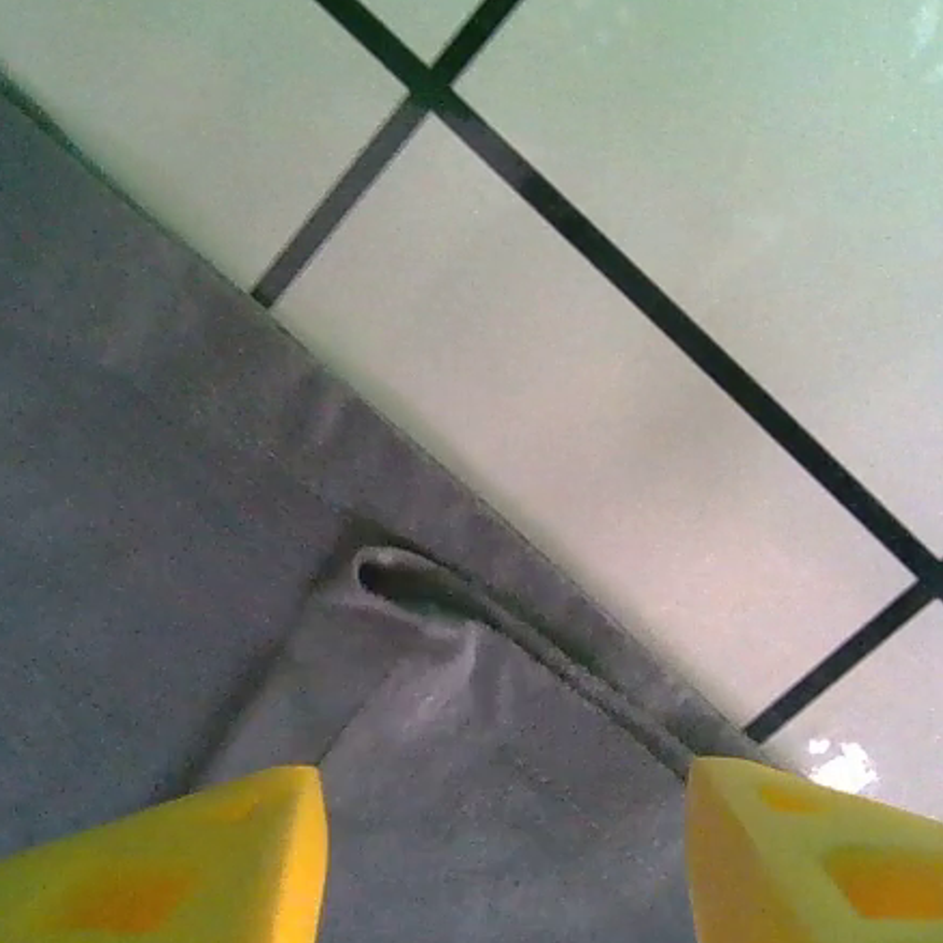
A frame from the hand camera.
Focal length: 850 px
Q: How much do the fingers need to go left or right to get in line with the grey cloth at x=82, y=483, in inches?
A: 2.6 inches left.
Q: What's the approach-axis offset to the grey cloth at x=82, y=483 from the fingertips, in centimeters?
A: 5.3 centimeters.
